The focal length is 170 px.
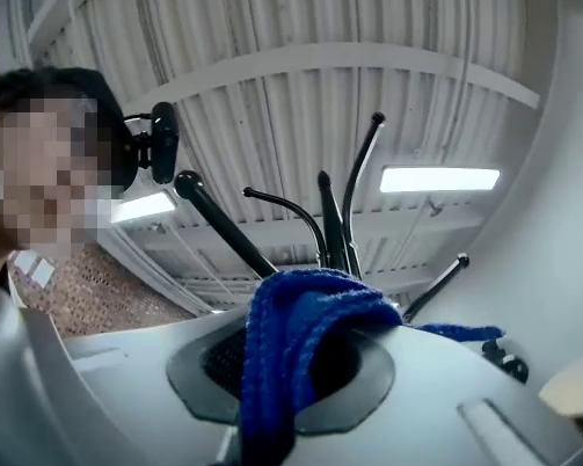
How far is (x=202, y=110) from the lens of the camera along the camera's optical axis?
124.1cm

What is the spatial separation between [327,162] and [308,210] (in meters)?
0.654

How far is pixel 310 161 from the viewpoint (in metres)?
1.608

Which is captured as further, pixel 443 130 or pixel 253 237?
pixel 253 237

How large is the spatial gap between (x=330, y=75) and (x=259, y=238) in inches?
71.48

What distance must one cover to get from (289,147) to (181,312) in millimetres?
4229

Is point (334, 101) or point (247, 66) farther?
point (334, 101)

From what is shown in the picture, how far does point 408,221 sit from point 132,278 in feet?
14.439

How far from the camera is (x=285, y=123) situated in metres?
1.340

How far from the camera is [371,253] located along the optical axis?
2.805 meters

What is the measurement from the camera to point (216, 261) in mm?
3042

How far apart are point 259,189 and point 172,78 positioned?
1.394 metres

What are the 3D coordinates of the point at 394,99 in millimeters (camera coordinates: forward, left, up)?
(1101, -875, 1104)

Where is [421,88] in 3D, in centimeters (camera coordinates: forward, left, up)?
(99.0, -111.1, 119.2)

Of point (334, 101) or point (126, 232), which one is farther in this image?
point (126, 232)

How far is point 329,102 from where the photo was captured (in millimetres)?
1185

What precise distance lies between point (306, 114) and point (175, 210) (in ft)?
6.737

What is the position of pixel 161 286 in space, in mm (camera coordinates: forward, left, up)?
(3022, 2616, -1138)

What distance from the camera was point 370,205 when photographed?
79.50 inches

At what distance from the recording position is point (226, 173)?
5.712ft

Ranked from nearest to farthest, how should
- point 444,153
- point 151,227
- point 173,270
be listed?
point 444,153 < point 151,227 < point 173,270

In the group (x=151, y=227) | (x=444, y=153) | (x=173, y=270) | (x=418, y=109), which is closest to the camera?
(x=418, y=109)

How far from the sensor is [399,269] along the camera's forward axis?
3.270m
